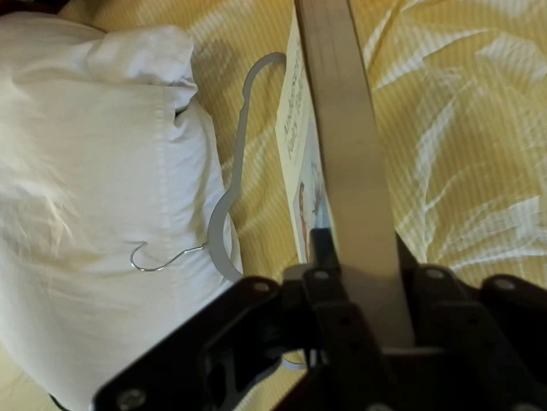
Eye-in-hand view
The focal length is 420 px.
**Question:** Point to a novel, then give the depth in millimeters.
**Answer:** (350, 143), 143 mm

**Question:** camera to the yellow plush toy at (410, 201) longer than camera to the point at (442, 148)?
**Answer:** I can't tell, because I don't see any yellow plush toy.

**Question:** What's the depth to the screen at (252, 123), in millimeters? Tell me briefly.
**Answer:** I don't see the screen anywhere in the frame.

